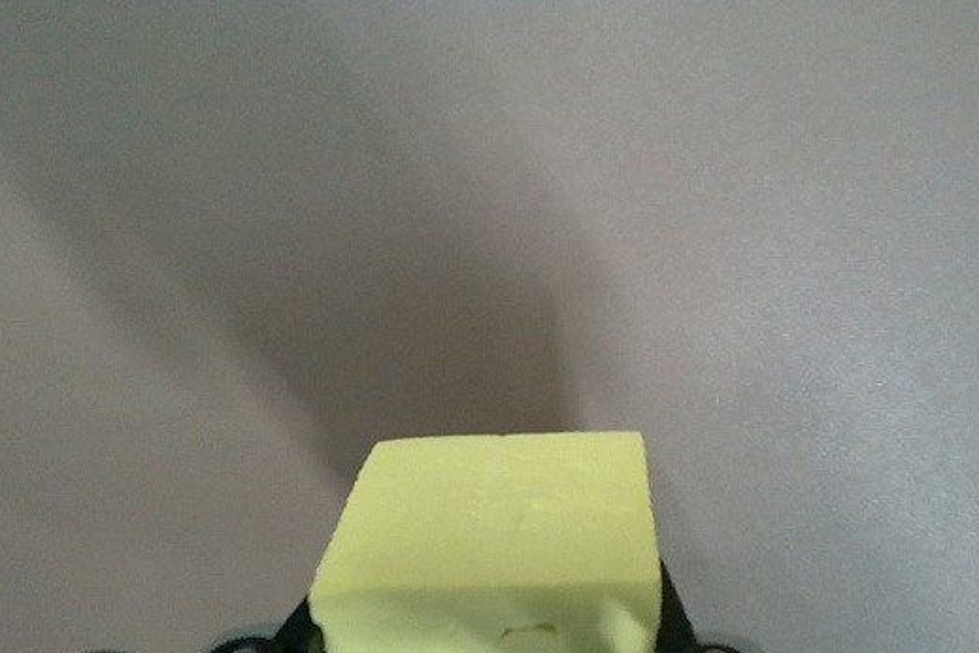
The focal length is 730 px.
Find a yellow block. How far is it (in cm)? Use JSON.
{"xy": [485, 593], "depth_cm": 11.5}
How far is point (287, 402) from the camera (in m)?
0.220
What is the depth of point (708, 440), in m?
0.213
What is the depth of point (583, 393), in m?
0.212
